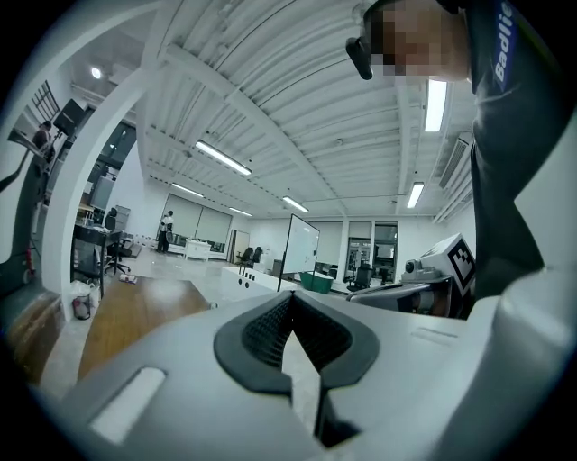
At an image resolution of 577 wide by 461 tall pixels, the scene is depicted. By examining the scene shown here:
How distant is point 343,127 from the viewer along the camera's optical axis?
61.57 inches

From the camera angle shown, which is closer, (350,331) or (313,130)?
(350,331)

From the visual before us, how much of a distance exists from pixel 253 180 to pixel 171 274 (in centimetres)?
324.1

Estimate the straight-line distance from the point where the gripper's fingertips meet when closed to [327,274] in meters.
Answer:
4.912

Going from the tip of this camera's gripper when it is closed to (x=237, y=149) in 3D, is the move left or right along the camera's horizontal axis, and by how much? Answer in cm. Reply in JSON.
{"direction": "left", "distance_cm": 104.7}

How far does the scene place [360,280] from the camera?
351.2 centimetres

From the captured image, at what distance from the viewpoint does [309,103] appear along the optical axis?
1.311 metres

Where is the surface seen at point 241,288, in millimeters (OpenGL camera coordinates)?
(-881, -1129, -2201)

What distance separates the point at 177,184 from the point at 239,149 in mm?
3161

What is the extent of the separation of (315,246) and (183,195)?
5.292 m

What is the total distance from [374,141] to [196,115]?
2.799 m

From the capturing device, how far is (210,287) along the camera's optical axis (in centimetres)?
261.7

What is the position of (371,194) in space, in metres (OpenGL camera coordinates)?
(2.105, 0.792, -3.169)

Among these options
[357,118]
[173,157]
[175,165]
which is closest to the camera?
[357,118]

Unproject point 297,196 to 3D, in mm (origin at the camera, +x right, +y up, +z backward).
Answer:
(199, 906, -4202)

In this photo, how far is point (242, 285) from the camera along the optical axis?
220.1 centimetres

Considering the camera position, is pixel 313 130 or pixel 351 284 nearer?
pixel 313 130

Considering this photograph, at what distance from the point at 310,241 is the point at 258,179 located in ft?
7.210

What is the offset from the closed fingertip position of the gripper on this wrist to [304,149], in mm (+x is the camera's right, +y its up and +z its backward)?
(226, 1377, -2044)

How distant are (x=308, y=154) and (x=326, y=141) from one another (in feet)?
1.467

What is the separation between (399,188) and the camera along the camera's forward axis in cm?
225.3

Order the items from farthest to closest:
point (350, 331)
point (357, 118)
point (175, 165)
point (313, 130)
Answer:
1. point (175, 165)
2. point (313, 130)
3. point (357, 118)
4. point (350, 331)

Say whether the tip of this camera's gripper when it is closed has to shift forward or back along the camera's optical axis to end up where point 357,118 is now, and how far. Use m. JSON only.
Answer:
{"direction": "forward", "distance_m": 1.253}

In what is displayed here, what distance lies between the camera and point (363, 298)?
135mm

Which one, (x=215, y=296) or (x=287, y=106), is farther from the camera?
(x=215, y=296)

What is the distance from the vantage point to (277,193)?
4.163 metres

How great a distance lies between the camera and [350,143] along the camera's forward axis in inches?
71.43
